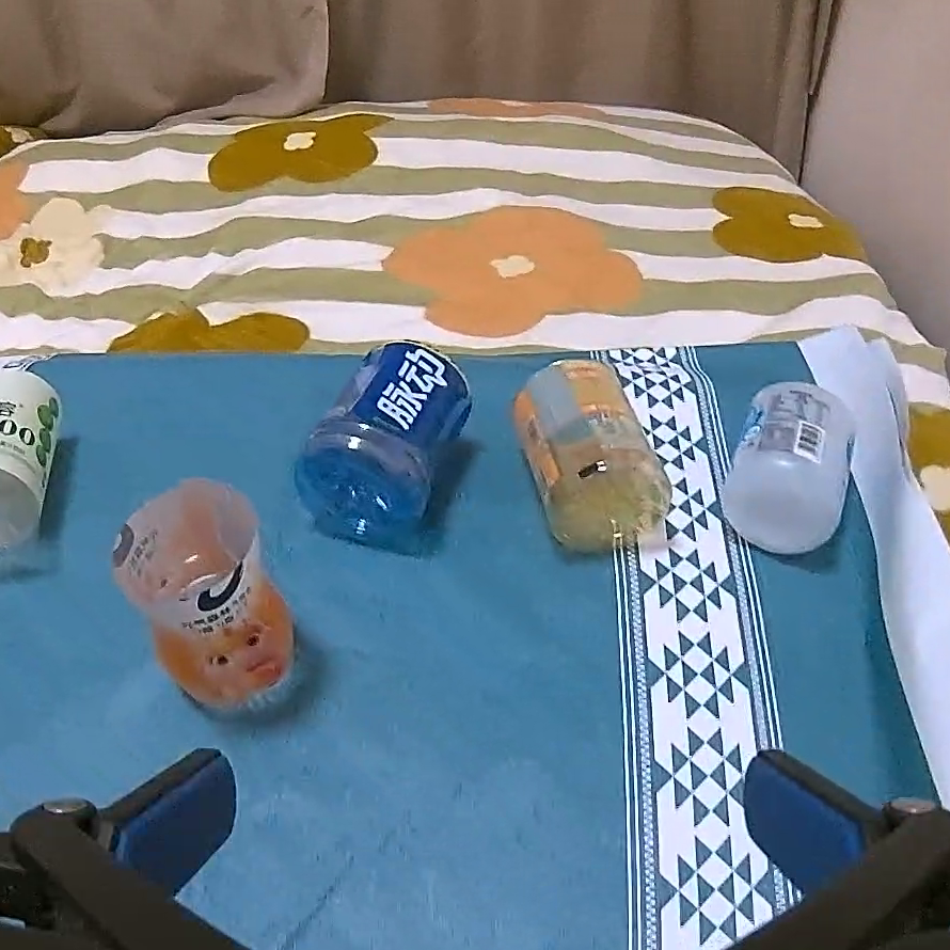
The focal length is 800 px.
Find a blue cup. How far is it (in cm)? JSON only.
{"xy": [385, 454], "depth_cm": 34.9}
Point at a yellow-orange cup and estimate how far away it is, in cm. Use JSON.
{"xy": [588, 459], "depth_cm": 35.0}
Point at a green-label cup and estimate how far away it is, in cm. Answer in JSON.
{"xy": [8, 457], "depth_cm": 35.4}
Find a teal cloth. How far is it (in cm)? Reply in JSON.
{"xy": [474, 661], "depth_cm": 34.9}
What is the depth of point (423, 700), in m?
0.337
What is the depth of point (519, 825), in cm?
30.3
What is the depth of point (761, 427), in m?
0.370
